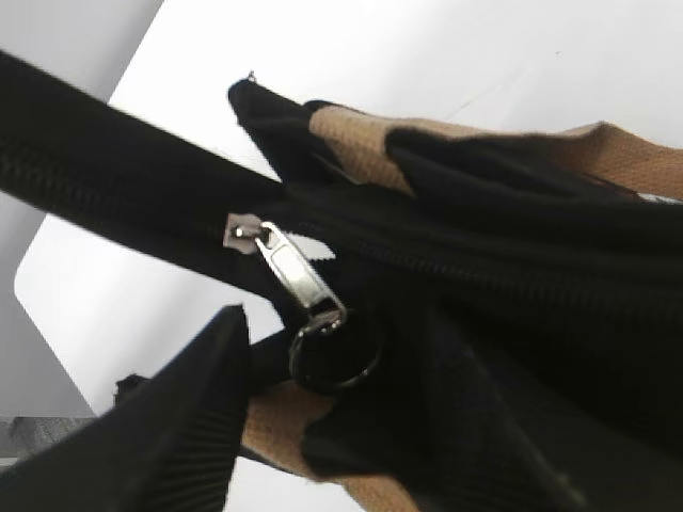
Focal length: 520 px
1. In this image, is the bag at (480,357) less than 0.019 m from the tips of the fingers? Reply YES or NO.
NO.
